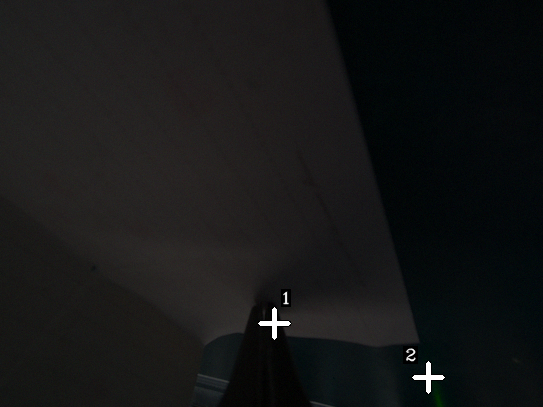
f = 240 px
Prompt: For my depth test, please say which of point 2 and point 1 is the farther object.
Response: point 2

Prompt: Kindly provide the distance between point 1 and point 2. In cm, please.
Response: 9.5

